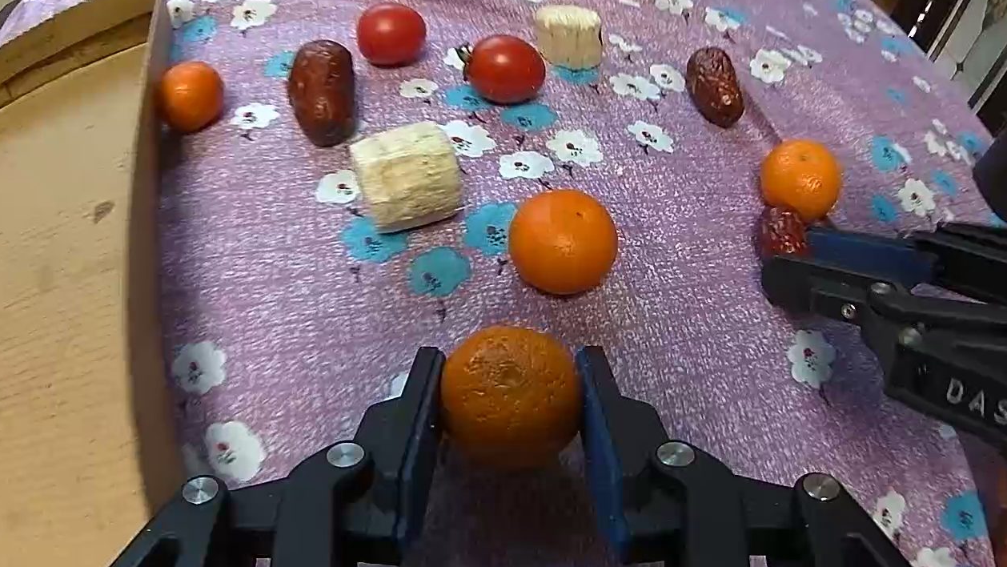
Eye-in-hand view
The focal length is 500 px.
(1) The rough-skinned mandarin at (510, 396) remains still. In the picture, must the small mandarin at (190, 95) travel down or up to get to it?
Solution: down
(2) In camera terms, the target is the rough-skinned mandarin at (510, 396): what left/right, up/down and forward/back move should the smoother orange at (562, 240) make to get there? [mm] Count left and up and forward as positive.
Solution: [15, -32, -44]
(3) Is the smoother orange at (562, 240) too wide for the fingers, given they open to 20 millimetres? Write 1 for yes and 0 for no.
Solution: 1
